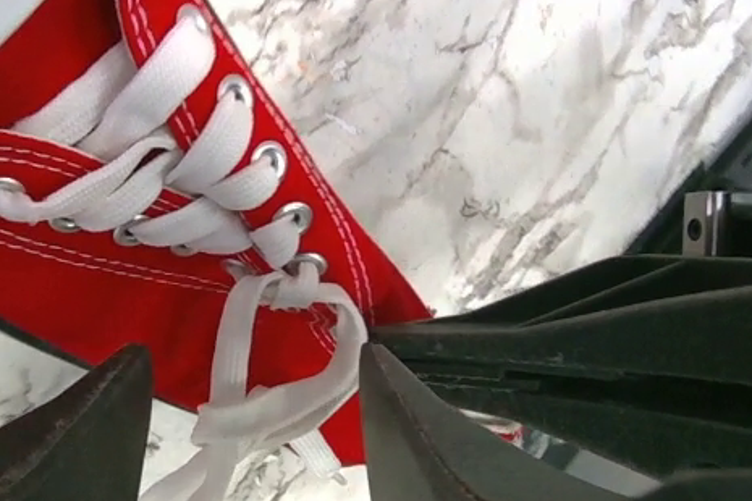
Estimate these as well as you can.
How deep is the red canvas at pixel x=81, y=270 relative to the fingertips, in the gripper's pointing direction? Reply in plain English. The approach depth from the fingertips to the red canvas at pixel x=81, y=270 is about 1.9 cm.
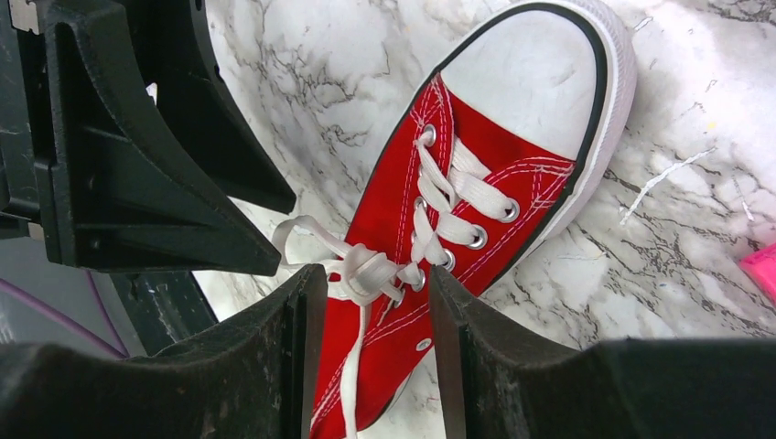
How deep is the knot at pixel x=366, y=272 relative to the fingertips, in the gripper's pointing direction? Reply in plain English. The approach depth from the fingertips to the knot at pixel x=366, y=272 is about 1.4 cm.
